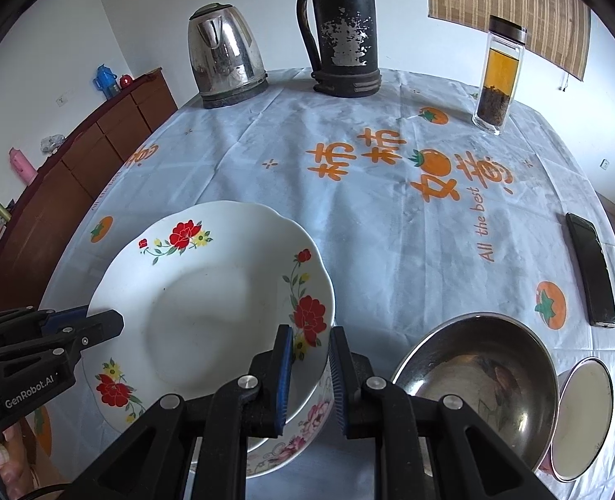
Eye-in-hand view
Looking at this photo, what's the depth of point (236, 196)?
0.291 metres
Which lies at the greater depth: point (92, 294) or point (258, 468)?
point (92, 294)
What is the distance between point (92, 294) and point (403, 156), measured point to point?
0.447 metres
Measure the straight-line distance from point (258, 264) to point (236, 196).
0.151 metres
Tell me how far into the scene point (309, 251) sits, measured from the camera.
0.148 metres
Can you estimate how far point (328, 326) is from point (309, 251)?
0.047 metres
